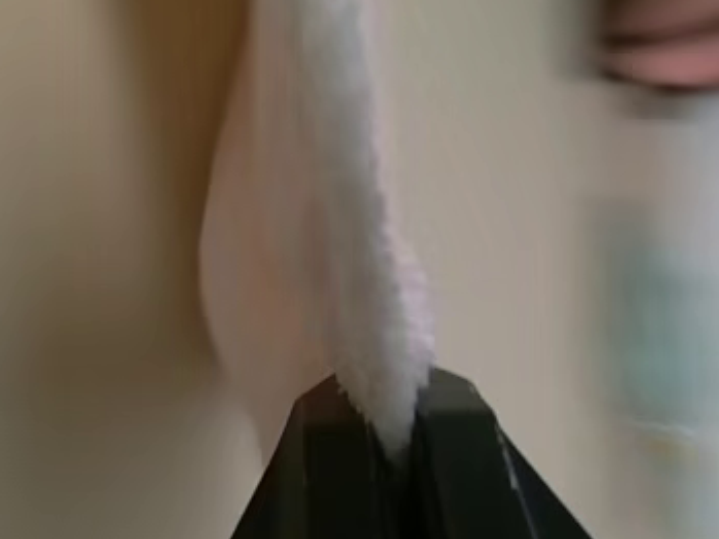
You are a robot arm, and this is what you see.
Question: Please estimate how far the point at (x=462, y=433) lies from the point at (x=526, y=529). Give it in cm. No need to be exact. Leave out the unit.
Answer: 1

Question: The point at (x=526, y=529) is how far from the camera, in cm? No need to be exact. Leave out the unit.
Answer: 6

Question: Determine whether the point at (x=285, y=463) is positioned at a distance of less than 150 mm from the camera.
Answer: Yep

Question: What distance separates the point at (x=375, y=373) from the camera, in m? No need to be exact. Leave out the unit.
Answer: 0.07

